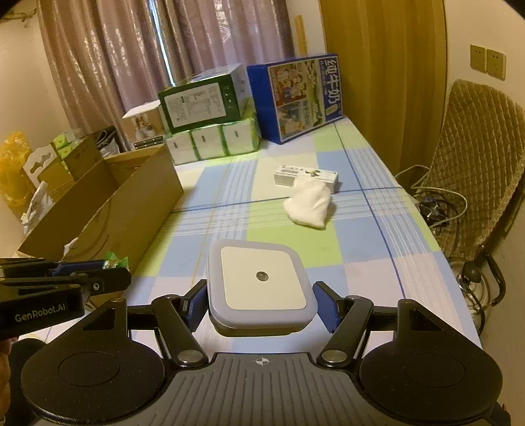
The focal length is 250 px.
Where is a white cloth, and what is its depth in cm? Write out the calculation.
Location: (307, 207)
Edge pixels: (302, 224), (312, 177)
Span in pixels = sqrt((312 - 302)**2 + (224 - 177)**2) = 48 px
Real span ~ 8.4 cm
Distance from the camera = focal length * real span / span in pixels = 250 * 8.4 / 48 = 43.8 cm
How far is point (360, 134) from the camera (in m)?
0.637
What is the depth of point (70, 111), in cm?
141.0
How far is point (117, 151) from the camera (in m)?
1.523
